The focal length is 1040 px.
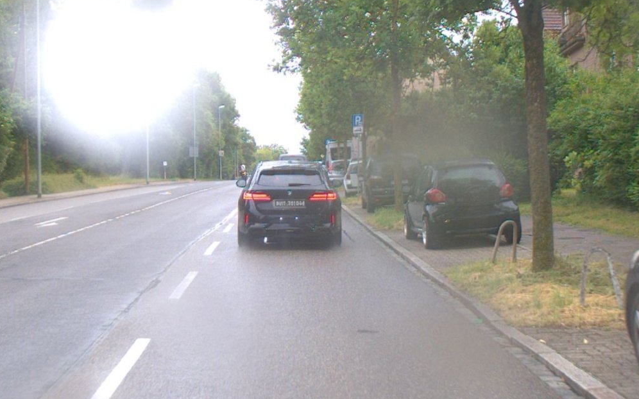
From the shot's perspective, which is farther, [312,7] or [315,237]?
[312,7]

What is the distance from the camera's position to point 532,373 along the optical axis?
7.62 meters

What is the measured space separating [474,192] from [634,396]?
36.6 feet

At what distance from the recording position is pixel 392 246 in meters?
19.4

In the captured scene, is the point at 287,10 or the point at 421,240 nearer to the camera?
the point at 421,240

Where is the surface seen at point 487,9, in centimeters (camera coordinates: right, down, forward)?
(195, -209, 1195)

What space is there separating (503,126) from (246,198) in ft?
49.5

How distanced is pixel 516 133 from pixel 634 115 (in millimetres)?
9777

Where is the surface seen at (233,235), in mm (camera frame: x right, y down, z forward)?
(-1807, 722, 21725)

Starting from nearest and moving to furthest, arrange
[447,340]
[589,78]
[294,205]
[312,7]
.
[447,340] → [294,205] → [312,7] → [589,78]

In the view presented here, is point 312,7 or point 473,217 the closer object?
point 473,217

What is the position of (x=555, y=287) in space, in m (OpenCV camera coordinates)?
(2.54, 0.90, 11.28)

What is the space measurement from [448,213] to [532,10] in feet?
20.2

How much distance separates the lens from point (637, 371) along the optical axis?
759 centimetres

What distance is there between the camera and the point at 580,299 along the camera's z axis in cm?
1024

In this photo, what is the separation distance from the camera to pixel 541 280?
11555 mm

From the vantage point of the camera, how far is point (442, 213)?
17861mm

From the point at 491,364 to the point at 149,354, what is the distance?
272 cm

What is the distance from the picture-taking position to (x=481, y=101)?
101ft

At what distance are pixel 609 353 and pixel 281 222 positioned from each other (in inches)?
389

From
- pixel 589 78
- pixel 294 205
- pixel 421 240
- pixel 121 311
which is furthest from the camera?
pixel 589 78

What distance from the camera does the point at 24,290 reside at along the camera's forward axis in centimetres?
1241

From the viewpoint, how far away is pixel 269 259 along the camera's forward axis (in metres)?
16.5
